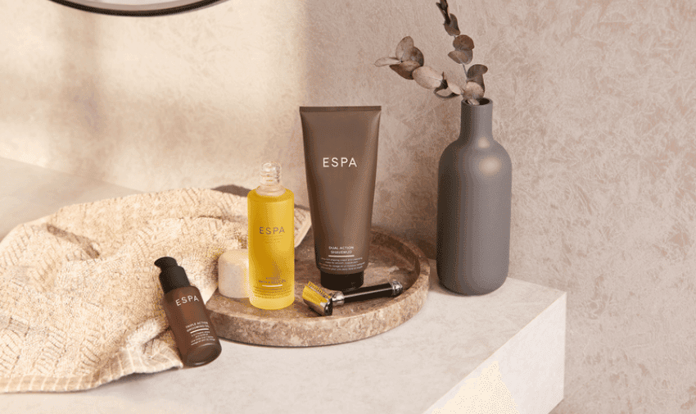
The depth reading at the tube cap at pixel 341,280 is 106.5 cm.
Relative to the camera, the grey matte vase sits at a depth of 103.2 cm.
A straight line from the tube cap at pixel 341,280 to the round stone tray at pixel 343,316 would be 8.8 cm long.
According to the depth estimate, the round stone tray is 98.2 cm from the camera.
